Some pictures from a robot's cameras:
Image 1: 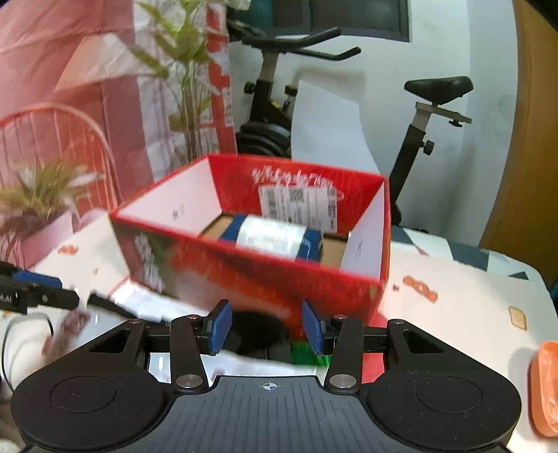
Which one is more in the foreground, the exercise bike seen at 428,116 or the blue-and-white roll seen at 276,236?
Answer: The blue-and-white roll.
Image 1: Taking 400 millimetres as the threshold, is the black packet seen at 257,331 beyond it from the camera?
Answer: No.
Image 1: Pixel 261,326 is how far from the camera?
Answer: Approximately 239 millimetres.
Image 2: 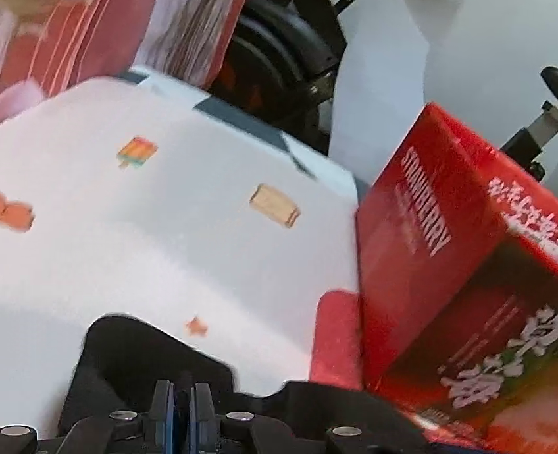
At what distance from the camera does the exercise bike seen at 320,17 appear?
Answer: Approximately 917 millimetres.
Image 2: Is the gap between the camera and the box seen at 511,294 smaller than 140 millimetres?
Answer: No.
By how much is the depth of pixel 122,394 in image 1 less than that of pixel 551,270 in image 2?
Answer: 179 millimetres.
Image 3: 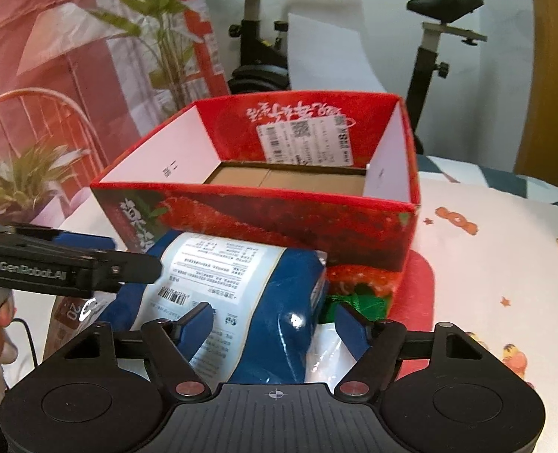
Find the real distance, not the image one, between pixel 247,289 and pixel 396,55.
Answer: Approximately 1113 millimetres.
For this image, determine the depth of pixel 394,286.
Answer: Approximately 198 millimetres.
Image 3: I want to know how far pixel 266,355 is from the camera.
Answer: Approximately 137 millimetres.
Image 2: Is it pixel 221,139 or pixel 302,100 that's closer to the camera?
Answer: Pixel 221,139.
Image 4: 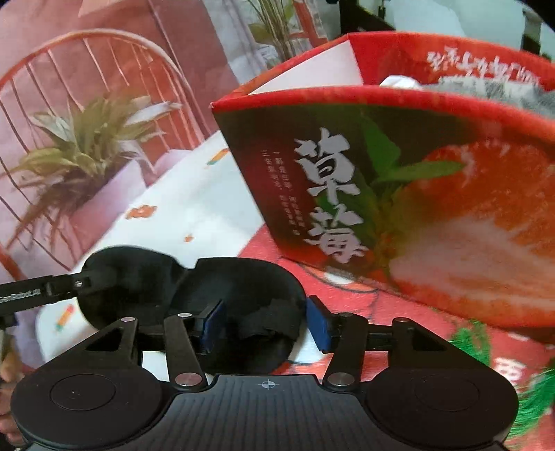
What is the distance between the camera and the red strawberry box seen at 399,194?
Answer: Approximately 94 millimetres.
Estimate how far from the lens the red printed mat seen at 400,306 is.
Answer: Approximately 146 millimetres.
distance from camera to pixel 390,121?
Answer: Approximately 73 millimetres.
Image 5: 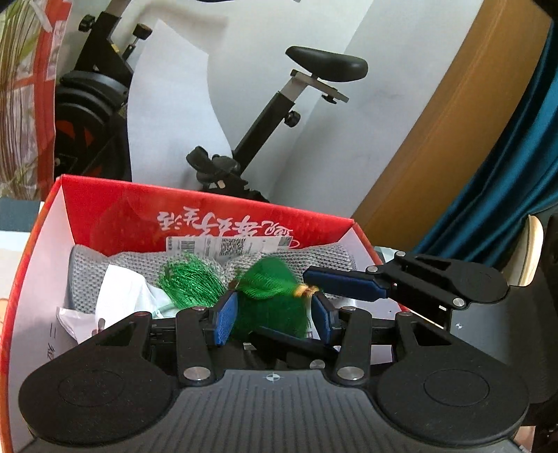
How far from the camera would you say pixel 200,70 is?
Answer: Approximately 739 millimetres.
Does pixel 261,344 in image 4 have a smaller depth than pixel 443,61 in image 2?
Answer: Yes.
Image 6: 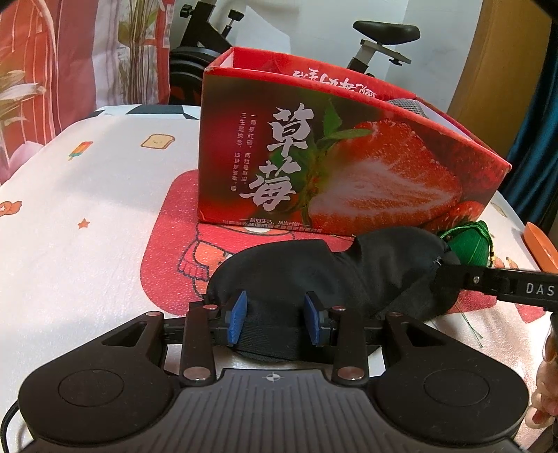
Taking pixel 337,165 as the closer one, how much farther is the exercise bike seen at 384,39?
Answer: Approximately 467 millimetres.
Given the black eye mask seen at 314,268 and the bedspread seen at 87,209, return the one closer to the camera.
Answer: The black eye mask.
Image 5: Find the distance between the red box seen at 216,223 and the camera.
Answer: Approximately 228 millimetres.
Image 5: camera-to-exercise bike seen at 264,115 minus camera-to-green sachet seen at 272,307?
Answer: Approximately 578 millimetres.
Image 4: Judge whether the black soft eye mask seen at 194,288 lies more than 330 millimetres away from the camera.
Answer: No.
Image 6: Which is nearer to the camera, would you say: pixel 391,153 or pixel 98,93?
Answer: Pixel 391,153.
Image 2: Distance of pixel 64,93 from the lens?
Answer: Approximately 383 millimetres.
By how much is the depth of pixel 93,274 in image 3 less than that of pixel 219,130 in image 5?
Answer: 666 millimetres.
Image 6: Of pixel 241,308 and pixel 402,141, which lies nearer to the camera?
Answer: Pixel 241,308.
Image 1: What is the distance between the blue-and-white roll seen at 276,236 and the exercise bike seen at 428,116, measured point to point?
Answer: Approximately 736 millimetres.
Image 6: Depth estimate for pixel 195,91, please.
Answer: Approximately 801 millimetres.
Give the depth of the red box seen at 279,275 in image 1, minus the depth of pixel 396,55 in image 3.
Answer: -662 millimetres.
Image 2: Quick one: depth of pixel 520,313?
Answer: Approximately 239 millimetres.
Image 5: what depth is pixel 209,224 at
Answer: Approximately 227 millimetres.
